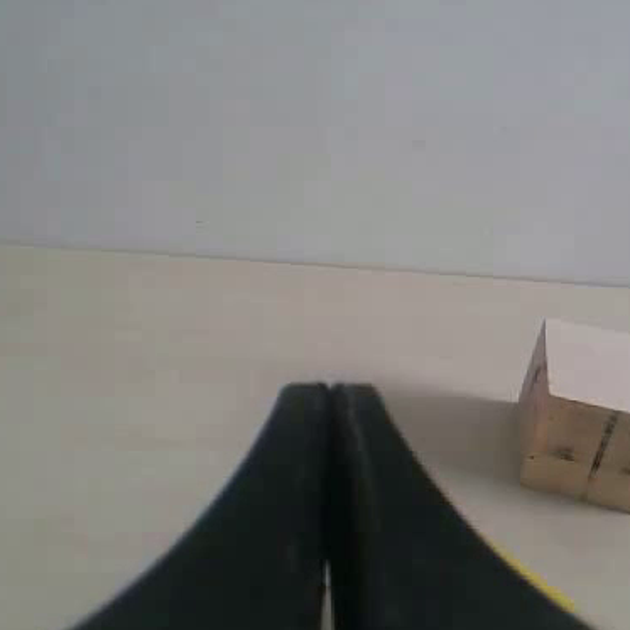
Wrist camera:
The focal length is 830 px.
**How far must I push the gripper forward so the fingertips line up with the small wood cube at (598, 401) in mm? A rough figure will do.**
322 millimetres

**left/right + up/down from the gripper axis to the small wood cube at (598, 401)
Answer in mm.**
Right: 158 millimetres; down: 197 millimetres

